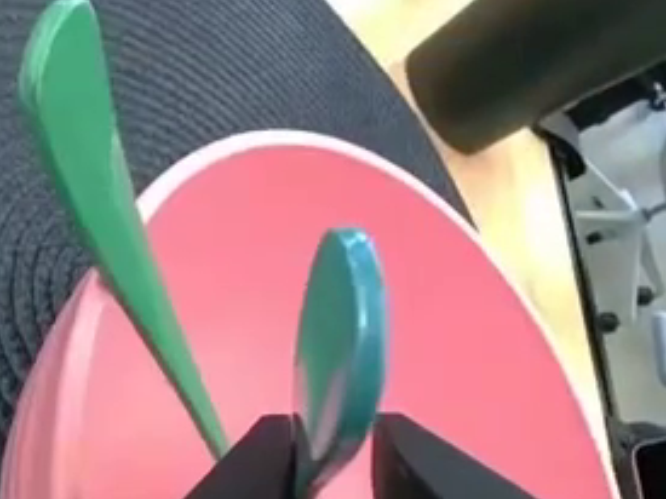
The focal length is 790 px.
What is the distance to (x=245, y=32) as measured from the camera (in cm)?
29.4

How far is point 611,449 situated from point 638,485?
0.02 metres

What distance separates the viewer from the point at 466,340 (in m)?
0.21

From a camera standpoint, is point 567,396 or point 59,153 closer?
point 59,153

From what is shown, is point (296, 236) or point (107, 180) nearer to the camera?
point (107, 180)

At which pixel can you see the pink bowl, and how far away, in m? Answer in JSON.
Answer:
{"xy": [492, 379], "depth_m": 0.207}

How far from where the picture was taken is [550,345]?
0.666 ft

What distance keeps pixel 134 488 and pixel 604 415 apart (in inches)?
11.10

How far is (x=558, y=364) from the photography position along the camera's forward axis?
0.20 m

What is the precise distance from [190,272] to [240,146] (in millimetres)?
33

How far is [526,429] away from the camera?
0.673 ft

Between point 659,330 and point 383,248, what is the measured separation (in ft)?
2.70

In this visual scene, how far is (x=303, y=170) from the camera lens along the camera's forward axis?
0.535 feet

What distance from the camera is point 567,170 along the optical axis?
0.50m

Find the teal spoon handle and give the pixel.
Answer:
(335, 333)

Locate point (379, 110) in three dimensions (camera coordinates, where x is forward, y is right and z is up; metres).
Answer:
(0.341, 0.018, 0.058)

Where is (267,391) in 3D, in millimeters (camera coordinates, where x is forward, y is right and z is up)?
(201, -17, -37)

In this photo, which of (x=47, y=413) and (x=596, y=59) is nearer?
(x=47, y=413)

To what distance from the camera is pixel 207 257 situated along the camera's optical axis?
0.531 feet
